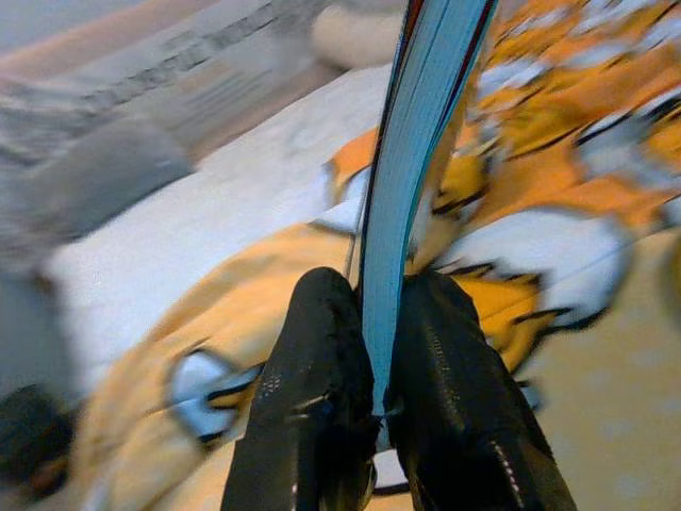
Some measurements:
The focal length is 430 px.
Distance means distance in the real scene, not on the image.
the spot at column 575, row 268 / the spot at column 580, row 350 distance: 3 in
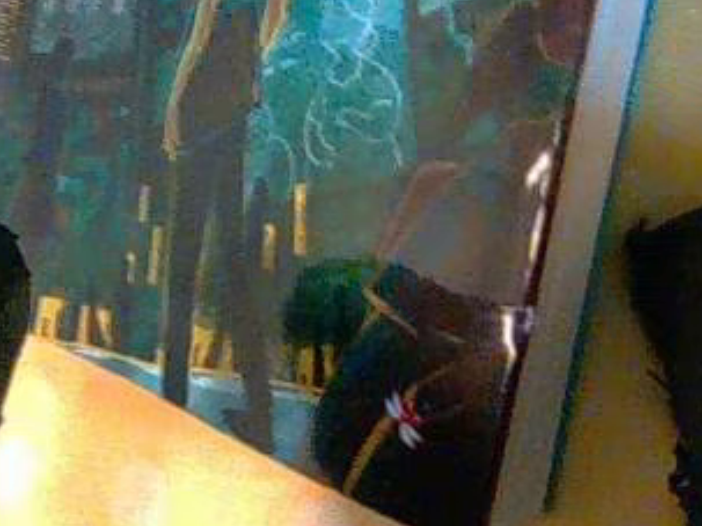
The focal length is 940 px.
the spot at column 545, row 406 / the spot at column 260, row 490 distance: 2 in
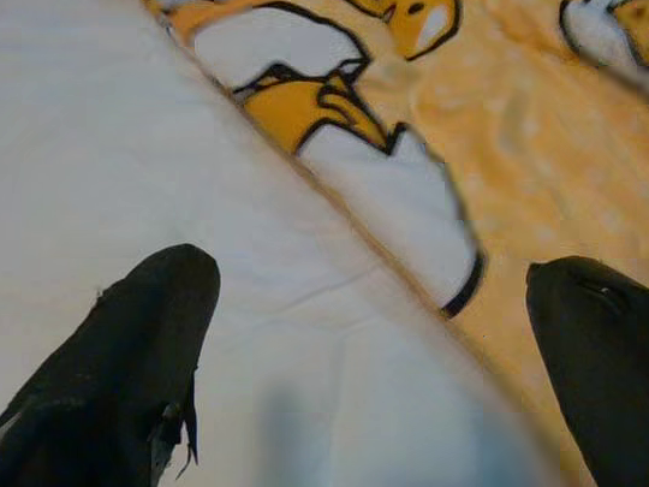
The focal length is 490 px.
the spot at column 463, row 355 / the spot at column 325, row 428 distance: 3 in
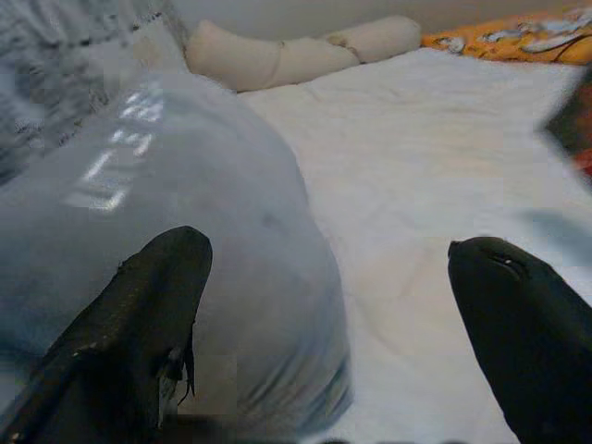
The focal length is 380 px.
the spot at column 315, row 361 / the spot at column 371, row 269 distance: 7 in
